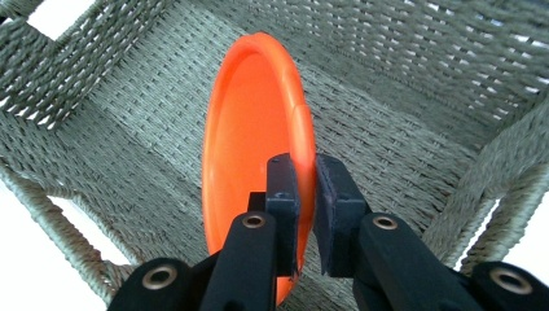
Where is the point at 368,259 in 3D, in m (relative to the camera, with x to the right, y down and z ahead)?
(0.021, 0.023, 0.062)

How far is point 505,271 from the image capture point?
5.4 cm

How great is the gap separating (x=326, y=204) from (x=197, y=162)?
22.3cm

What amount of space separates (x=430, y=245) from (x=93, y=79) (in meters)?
0.375

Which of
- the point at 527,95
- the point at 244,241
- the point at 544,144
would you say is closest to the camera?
the point at 244,241

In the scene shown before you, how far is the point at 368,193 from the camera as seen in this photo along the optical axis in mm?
241

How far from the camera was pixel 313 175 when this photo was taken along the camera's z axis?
94mm

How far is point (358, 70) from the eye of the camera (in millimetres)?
276

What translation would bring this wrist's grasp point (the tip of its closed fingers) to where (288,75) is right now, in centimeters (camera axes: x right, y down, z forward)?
(-0.3, -3.7, -0.4)

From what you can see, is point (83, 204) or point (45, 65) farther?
point (45, 65)

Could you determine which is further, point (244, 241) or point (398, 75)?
point (398, 75)

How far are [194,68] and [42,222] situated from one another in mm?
211

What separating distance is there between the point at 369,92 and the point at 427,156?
0.255ft

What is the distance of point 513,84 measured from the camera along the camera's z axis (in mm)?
194

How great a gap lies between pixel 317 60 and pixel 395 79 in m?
0.078

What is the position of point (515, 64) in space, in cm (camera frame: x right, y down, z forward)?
(15.7, -5.9, 18.1)

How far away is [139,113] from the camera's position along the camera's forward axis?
312mm

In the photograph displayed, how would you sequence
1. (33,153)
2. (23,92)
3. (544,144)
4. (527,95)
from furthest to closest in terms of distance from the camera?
(23,92) → (33,153) → (527,95) → (544,144)

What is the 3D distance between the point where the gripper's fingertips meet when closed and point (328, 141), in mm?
156

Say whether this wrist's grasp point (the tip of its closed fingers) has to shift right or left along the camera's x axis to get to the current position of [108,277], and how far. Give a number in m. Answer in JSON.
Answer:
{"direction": "left", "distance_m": 0.097}

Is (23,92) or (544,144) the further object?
(23,92)

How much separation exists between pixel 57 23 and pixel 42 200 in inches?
13.57

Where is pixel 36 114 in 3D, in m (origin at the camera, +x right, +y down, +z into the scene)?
(-0.252, -0.043, 0.297)

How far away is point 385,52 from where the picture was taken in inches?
9.68

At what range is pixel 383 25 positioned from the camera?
0.729 feet

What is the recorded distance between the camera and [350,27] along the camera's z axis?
24.7cm

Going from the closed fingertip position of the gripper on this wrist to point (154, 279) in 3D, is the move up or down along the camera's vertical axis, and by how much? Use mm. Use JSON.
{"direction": "down", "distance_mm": 18}
